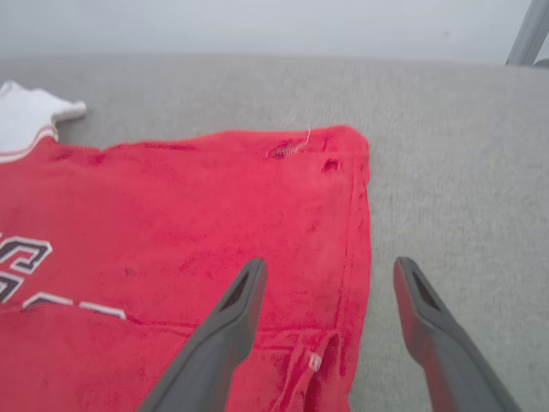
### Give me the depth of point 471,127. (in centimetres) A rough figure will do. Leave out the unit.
26

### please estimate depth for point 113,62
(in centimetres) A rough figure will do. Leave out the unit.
41

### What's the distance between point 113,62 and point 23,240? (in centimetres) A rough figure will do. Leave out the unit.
25

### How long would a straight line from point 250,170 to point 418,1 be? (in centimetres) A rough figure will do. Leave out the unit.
38

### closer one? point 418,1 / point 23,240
point 23,240

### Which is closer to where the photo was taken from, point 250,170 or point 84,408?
point 84,408

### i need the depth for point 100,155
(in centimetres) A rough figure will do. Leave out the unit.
29

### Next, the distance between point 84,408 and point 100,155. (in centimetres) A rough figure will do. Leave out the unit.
19

